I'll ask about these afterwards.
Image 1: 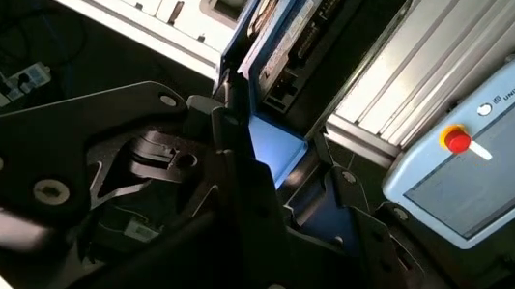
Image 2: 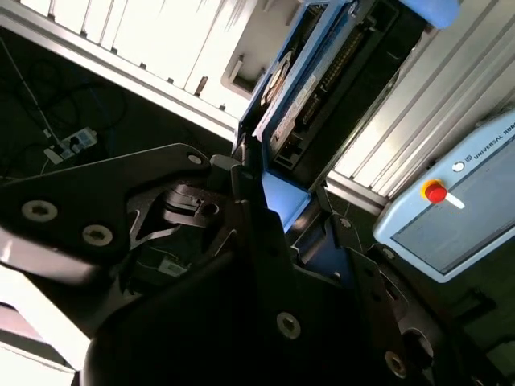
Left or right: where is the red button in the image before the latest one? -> right
